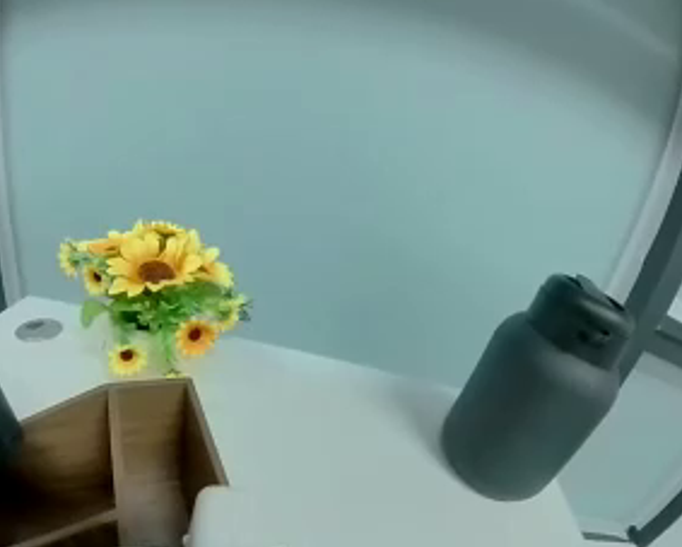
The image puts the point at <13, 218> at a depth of 73.5 cm.
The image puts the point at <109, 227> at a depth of 77.0 cm.
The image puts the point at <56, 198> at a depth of 73.6 cm.
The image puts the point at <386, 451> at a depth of 36.4 cm.
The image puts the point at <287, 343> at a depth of 89.3 cm.
